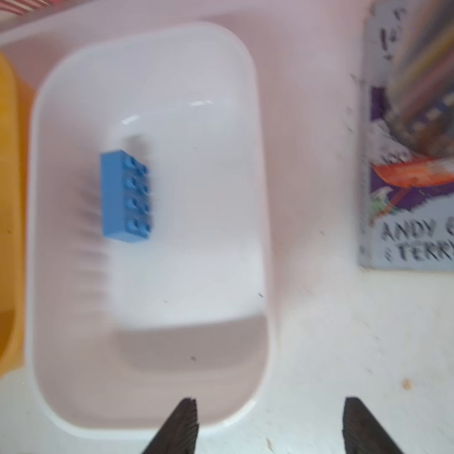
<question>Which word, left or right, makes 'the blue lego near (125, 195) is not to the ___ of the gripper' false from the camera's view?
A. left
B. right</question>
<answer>A.</answer>
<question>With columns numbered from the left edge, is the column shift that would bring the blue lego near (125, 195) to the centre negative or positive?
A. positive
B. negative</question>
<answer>A.</answer>
